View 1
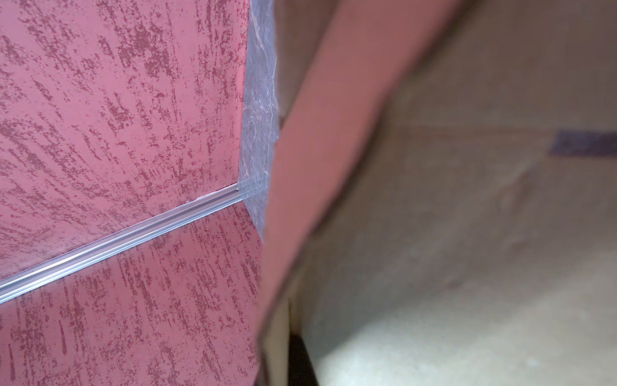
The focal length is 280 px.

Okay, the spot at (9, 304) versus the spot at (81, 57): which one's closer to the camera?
That's the spot at (81, 57).
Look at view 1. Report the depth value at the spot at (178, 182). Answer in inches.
It's roughly 22.2 inches from the lens.
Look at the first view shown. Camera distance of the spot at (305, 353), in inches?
It's about 3.2 inches away.
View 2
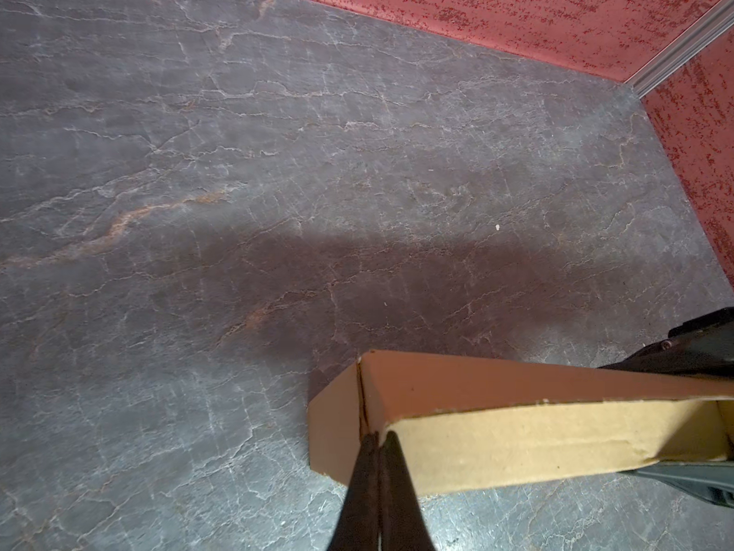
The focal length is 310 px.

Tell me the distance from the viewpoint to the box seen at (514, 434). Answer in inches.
The camera is 4.5 inches from the box seen at (514, 434).
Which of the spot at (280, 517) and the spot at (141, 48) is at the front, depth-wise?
That's the spot at (280, 517).
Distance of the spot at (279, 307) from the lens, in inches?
About 9.8 inches.
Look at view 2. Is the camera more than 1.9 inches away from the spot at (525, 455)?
Yes
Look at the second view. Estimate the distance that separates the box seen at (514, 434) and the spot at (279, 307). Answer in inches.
It's about 7.3 inches.
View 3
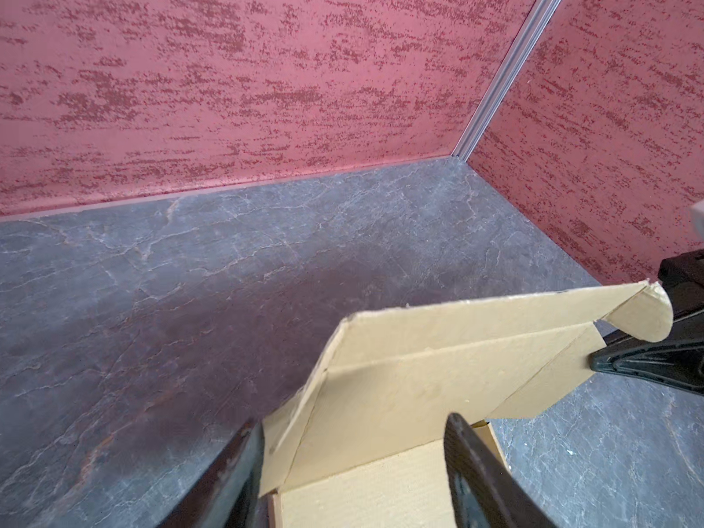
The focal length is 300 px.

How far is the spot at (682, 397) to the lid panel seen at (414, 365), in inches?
Somewhere around 24.0 inches.
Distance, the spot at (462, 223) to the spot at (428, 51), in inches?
It's about 11.8 inches.
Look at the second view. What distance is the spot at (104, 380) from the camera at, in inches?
Close to 7.9 inches.
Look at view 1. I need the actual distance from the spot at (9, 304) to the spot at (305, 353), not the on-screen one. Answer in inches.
Just about 30.5 inches.
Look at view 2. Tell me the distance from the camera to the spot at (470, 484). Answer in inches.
Approximately 4.3 inches.
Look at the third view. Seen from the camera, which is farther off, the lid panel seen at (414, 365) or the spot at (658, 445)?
The farther one is the spot at (658, 445).
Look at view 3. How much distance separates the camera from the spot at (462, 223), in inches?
Approximately 23.5 inches.
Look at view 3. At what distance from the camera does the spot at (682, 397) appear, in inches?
The spot at (682, 397) sits about 18.5 inches away.
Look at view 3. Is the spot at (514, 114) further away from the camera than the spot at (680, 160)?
Yes
